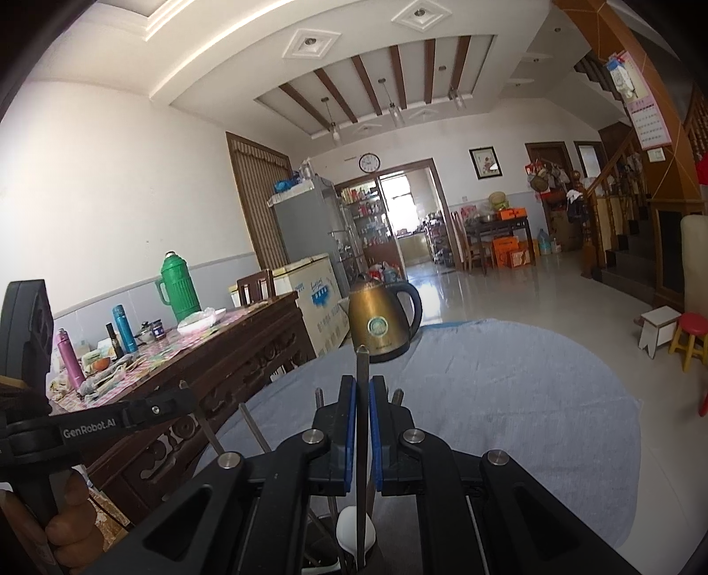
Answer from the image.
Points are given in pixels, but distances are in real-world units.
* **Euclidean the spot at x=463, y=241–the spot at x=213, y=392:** 4.5 meters.
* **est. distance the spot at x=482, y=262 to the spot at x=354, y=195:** 2.5 meters.
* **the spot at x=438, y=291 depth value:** 3.6 meters.
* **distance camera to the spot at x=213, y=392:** 0.6 meters.
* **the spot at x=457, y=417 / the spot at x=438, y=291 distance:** 3.3 meters.
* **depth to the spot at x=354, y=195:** 4.5 meters.
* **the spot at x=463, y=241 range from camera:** 4.3 meters.
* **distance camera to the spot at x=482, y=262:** 4.1 meters.
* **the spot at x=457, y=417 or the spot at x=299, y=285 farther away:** The spot at x=299, y=285.
